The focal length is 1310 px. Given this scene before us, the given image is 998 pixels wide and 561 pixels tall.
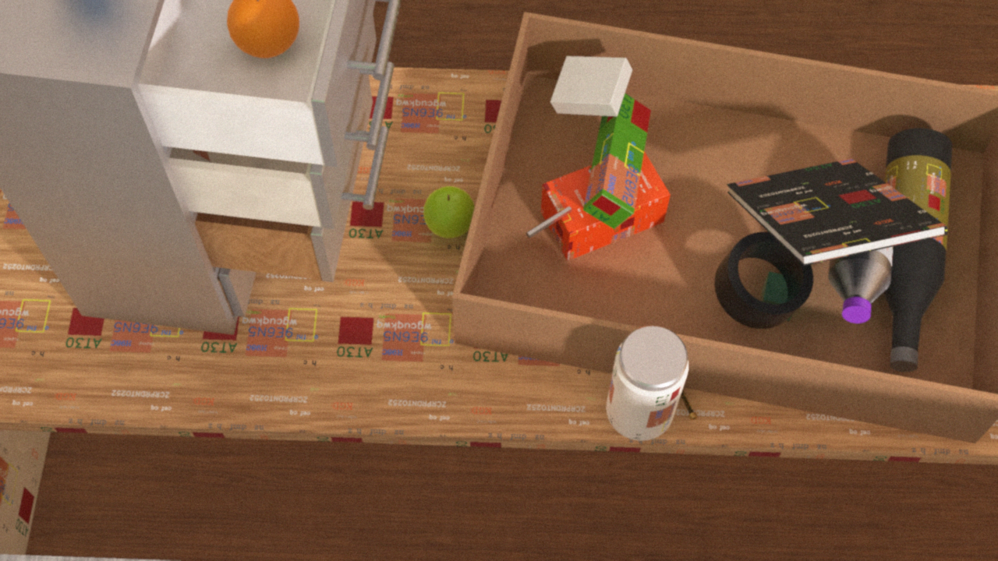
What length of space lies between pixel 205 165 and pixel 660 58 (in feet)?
2.059

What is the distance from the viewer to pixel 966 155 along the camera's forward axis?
5.420 ft

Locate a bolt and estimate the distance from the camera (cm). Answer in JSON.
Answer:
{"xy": [688, 407], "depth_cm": 149.0}

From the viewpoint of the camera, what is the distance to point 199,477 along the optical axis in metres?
2.417

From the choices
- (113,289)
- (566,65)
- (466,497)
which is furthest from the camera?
(466,497)

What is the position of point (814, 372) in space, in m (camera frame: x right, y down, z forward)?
(0.337, 0.099, 1.405)

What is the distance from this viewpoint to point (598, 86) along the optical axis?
1.552 metres

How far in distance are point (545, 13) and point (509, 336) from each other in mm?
1573

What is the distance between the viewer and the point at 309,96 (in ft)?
3.747

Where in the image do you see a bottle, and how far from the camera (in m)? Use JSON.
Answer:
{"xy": [923, 260], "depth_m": 1.497}

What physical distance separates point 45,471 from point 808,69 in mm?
1591

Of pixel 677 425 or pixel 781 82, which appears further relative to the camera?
pixel 781 82

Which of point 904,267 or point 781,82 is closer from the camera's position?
point 904,267

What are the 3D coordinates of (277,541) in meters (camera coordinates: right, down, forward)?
(-0.399, 0.469, 2.361)

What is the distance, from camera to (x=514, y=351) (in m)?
1.519

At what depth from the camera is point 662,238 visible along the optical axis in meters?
1.596

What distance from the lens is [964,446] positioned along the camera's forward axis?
147.6cm

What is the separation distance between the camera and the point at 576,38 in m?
1.621

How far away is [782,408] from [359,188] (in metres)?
0.576
